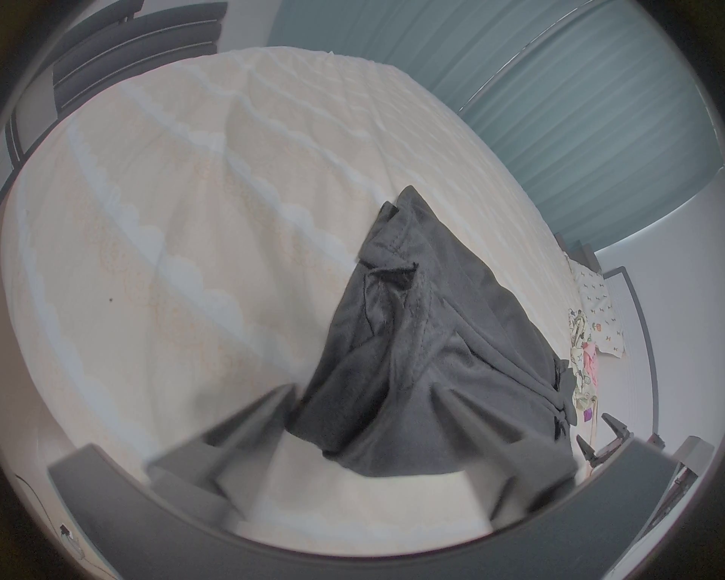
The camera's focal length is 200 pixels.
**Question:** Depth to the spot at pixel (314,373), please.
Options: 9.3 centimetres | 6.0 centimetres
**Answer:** 9.3 centimetres

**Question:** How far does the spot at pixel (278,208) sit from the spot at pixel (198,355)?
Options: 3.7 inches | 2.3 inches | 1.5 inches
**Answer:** 3.7 inches

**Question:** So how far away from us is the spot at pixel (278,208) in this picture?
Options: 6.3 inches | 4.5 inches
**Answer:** 4.5 inches

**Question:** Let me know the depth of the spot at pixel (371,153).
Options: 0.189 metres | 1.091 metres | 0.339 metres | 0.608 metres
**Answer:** 0.189 metres

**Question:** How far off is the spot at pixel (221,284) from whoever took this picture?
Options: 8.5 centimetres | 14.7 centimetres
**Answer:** 8.5 centimetres

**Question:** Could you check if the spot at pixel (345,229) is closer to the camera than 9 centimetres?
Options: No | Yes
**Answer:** No

